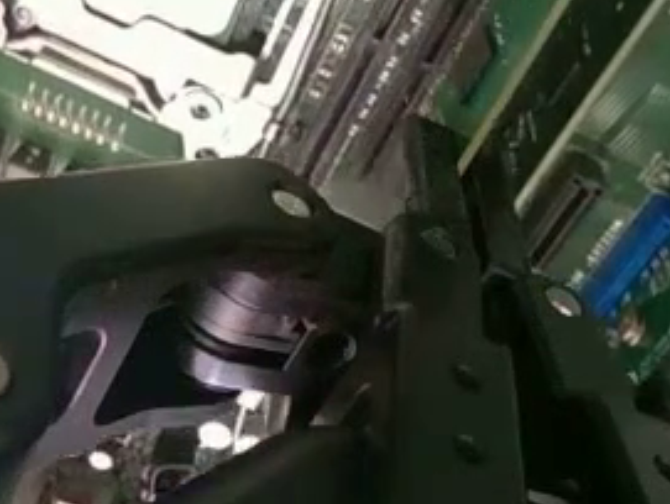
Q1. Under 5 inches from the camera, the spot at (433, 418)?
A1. yes

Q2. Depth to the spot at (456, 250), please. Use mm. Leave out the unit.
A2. 132

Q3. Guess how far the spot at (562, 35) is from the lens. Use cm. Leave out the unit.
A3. 17.1

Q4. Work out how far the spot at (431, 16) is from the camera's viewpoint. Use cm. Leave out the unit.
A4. 17.9

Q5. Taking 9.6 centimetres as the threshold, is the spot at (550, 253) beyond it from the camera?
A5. yes

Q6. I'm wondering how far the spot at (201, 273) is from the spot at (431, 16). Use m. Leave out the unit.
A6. 0.089

